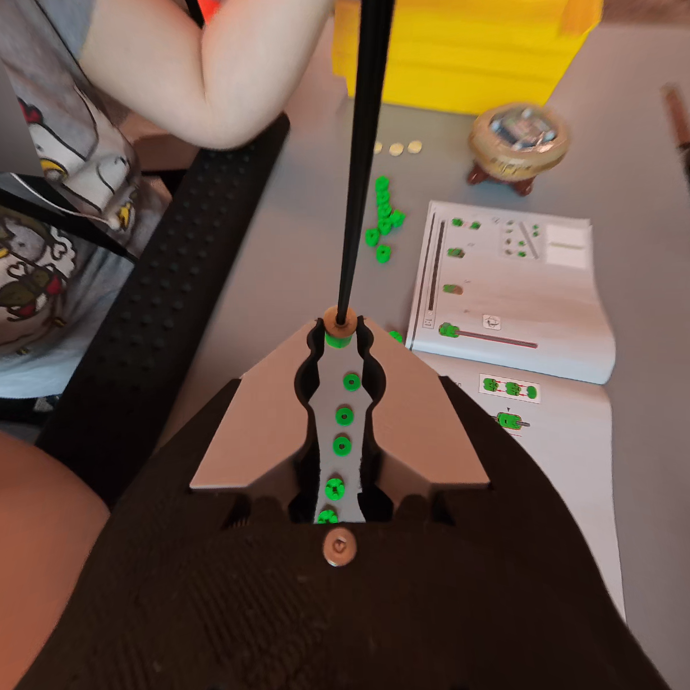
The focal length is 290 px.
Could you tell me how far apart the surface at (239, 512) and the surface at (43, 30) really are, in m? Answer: 0.429 metres.
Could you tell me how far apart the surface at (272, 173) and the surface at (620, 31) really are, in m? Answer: 0.597 metres.
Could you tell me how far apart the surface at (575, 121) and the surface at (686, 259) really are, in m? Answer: 0.231 metres.
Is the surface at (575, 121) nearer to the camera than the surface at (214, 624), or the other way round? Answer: The surface at (214, 624).
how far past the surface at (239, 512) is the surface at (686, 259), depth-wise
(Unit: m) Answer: 0.239 metres.
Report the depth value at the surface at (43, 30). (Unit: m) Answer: 0.248 metres.
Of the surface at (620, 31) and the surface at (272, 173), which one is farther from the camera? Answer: The surface at (620, 31).
